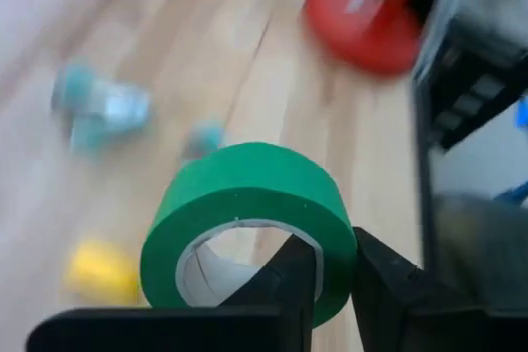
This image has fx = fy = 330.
**Which vertical adjustment, up or down in the camera picture, aims the jaws straight at the green tape roll @ (254, 185)?**
Up

**The small yellow block @ (101, 276): does the gripper go up or down in its camera picture to point straight at it?**
Down

**Is the small yellow block @ (101, 276) still farther away than 5.1 cm along the line the tool tip is pointing? Write 1 for yes and 0 for no.**
1

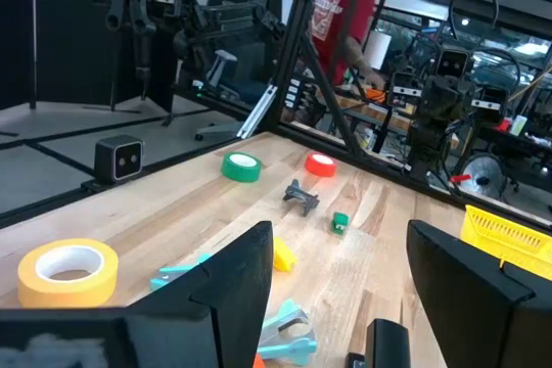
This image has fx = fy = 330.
**Which vertical adjustment, up or down in the camera picture, aims the jaws straight at the yellow tape @ (69, 255)?**
Down

**Is the yellow tape @ (69, 255) still farther away than 8 cm along the line the tool tip is pointing? Write 1 for yes and 0 for no.**
1

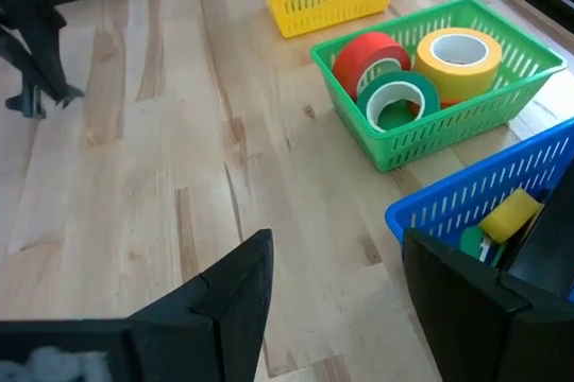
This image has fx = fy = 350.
**Which vertical adjustment, up or down in the camera picture, aims the jaws straight at the red roll @ (372, 49)?**
Up

**Is the blue basket @ (448, 207) still farther away than 4.9 cm along the line the tool tip is pointing? Write 1 for yes and 0 for no.**
1

